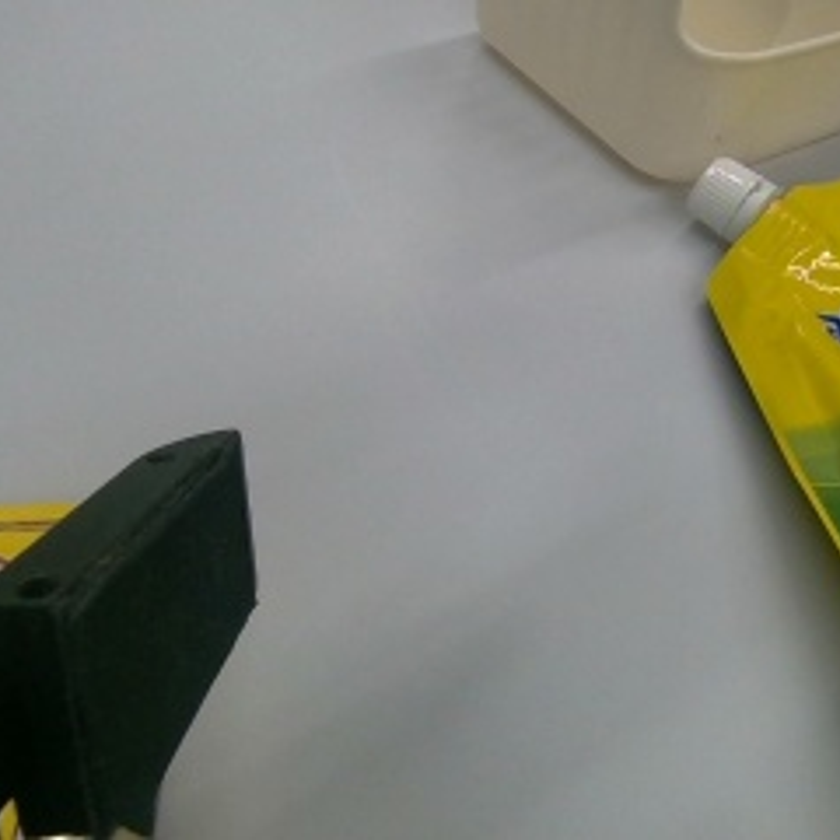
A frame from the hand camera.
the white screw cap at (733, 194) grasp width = 20 mm
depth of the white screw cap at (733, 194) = 222 mm
